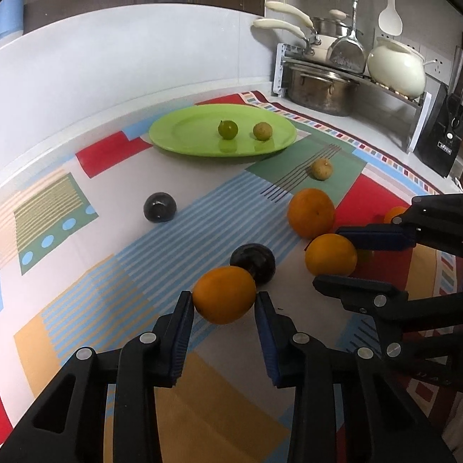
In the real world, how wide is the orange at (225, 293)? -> 3.4 cm
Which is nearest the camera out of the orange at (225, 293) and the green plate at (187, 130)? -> The orange
